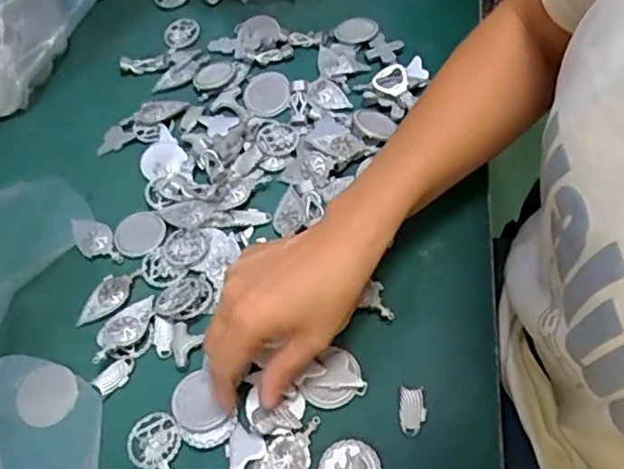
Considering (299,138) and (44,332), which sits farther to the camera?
(299,138)

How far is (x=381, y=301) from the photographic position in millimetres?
416

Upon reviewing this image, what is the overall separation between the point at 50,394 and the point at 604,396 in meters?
0.34

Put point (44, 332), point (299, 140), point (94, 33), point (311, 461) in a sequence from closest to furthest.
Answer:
point (311, 461)
point (44, 332)
point (299, 140)
point (94, 33)

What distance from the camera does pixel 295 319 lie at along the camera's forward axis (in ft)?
1.11

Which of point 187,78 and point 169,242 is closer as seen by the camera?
point 169,242

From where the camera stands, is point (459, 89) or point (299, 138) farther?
point (299, 138)

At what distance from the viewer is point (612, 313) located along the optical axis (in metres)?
0.23

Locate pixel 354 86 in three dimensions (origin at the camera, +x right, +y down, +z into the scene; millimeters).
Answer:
(37, -128, 525)

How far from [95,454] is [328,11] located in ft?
1.41

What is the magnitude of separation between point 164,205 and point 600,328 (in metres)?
0.34

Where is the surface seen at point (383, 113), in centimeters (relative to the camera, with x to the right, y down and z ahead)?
(6.0, -10.1, 50.5)

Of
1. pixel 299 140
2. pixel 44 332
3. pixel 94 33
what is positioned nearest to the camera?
pixel 44 332

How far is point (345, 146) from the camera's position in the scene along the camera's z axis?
480mm

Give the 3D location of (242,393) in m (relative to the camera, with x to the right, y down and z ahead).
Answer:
(-0.044, 0.101, 0.387)

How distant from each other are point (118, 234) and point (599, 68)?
0.35m

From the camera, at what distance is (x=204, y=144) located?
1.630ft

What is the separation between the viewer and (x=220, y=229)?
0.46 metres

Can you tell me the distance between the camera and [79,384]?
0.41 metres

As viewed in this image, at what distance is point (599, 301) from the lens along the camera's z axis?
0.24 m

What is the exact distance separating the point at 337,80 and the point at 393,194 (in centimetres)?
20.7

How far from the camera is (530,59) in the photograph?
1.307 ft

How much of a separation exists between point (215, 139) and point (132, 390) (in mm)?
208
